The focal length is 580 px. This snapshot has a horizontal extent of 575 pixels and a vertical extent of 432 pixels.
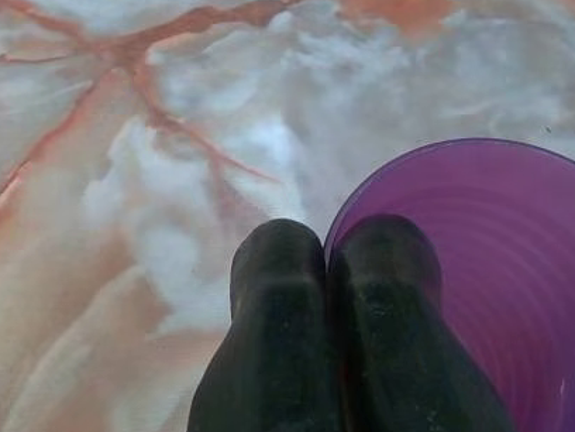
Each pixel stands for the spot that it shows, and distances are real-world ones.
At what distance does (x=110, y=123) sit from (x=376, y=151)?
9.9 cm

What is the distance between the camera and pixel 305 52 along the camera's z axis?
233mm

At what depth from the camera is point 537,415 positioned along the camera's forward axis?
129mm

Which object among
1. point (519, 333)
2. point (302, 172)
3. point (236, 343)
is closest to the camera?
point (236, 343)

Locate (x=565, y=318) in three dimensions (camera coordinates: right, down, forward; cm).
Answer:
(6.3, 2.3, 12.8)

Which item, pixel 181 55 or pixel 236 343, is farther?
pixel 181 55

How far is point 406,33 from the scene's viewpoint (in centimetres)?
24.2

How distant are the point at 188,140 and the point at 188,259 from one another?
0.047 m

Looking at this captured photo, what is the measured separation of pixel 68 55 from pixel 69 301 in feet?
0.336

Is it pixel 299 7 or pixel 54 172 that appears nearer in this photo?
pixel 54 172

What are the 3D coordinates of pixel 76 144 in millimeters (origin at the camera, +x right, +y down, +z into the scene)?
(-76, -26, 205)

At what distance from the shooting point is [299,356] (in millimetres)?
65

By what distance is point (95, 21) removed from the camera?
23.4cm

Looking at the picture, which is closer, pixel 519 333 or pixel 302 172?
pixel 519 333

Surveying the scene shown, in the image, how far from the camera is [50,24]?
23.1 centimetres

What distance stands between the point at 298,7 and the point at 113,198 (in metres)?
0.116

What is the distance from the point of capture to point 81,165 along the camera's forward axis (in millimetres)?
201

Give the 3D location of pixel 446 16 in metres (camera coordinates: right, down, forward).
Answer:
(0.069, -0.087, 0.249)

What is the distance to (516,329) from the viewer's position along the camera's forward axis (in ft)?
0.444

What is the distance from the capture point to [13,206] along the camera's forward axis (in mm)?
192

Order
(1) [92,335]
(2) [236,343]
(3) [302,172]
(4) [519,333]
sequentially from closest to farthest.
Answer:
(2) [236,343] → (4) [519,333] → (1) [92,335] → (3) [302,172]

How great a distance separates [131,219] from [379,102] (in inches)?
4.13

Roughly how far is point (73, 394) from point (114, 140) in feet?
0.294
